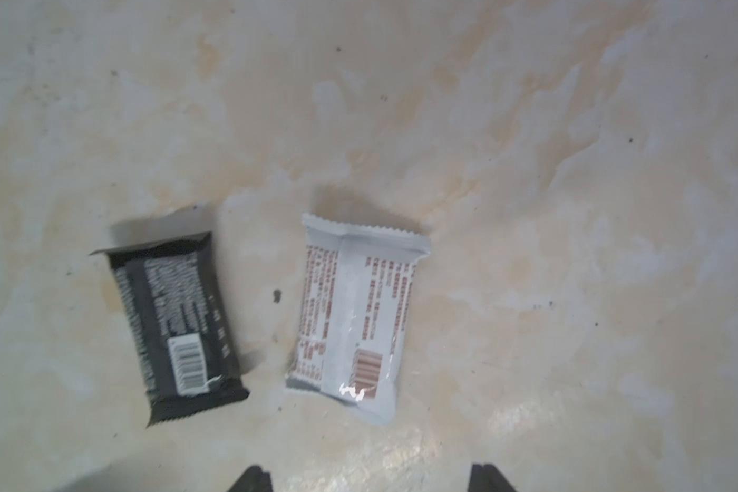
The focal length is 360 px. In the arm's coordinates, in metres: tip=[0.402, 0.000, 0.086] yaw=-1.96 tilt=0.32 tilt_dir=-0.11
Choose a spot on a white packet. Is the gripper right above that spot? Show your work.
White packet: pixel (360, 260)
Spot straight below the gripper: (387, 367)
Offset right in the picture ≈ -0.012 m
Offset up in the picture ≈ 0.043 m
Picture right, in the arm's axes = (cos(yaw), sin(yaw)) = (cos(-1.96), sin(-1.96)) = (-0.379, -0.925)
Picture up, in the arm's axes = (-sin(yaw), cos(yaw)) = (0.925, -0.379)
Move = offset right × picture right + offset up × picture up = -0.012 × (-0.379, -0.925) + 0.043 × (0.925, -0.379) = (0.044, -0.005) m
Target = tip + move = (0.402, 0.000) + (0.044, -0.005) = (0.446, -0.005) m
Length of the move = √(0.044² + (-0.005)²) = 0.044 m
Lined up (within 0.02 m)? 0.044 ≥ 0.02, so no
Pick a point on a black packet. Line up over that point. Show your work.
Black packet: pixel (166, 280)
Spot straight below the gripper: (387, 367)
Offset right in the picture ≈ -0.096 m
Offset up in the picture ≈ 0.034 m
Picture right, in the arm's axes = (cos(yaw), sin(yaw)) = (cos(-1.96), sin(-1.96)) = (-0.379, -0.925)
Picture up, in the arm's axes = (-sin(yaw), cos(yaw)) = (0.925, -0.379)
Move = offset right × picture right + offset up × picture up = -0.096 × (-0.379, -0.925) + 0.034 × (0.925, -0.379) = (0.068, 0.076) m
Target = tip + move = (0.402, 0.000) + (0.068, 0.076) = (0.470, 0.076) m
Length of the move = √(0.068² + 0.076²) = 0.102 m
Lined up before the move (within 0.02 m)? 0.102 ≥ 0.02, so no
